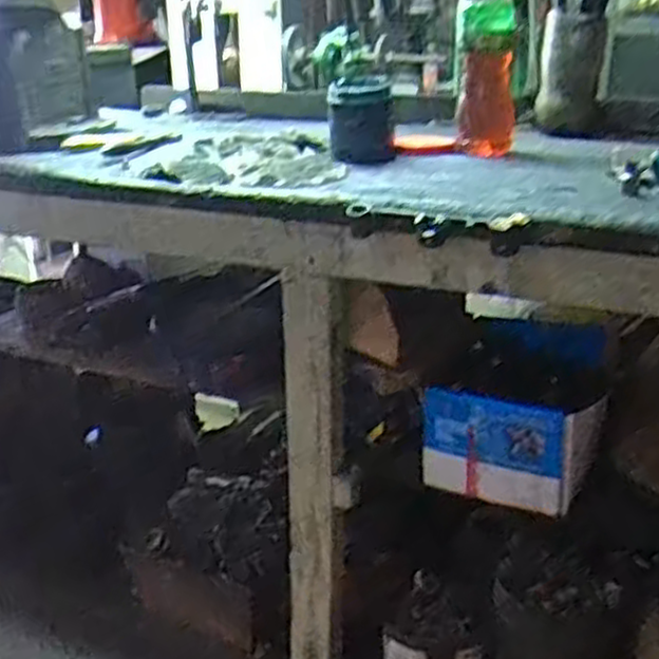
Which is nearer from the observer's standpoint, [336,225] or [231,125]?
[336,225]

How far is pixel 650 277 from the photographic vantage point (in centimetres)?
84.8

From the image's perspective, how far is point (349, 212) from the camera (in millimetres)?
944

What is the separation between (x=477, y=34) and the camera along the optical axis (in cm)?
109.2

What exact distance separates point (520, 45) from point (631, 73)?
188 mm

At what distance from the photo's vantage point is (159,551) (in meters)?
1.328

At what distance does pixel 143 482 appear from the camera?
1.625m

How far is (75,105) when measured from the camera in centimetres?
134.2

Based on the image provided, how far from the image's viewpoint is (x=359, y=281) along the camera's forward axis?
1.050 m

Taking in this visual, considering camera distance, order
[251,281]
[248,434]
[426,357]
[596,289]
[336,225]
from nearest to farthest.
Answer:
1. [596,289]
2. [336,225]
3. [426,357]
4. [251,281]
5. [248,434]

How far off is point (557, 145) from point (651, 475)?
1.558 feet

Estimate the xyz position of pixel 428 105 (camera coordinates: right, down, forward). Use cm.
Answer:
(17.3, -39.4, 144.9)

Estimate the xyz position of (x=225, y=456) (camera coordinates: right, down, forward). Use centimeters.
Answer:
(-19.9, 24.3, 159.7)

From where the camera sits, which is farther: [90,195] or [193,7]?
[193,7]

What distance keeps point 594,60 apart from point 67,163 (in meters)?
0.803

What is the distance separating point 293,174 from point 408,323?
0.812 feet

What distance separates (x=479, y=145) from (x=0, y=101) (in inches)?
28.12

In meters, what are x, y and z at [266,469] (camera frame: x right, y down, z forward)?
(-0.110, 0.245, 1.466)

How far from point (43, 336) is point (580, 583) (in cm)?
102.1

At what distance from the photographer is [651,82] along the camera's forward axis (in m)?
1.315

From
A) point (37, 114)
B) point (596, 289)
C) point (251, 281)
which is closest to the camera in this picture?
point (596, 289)

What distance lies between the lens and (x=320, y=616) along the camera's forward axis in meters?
1.187

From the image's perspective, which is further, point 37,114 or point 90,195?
point 37,114
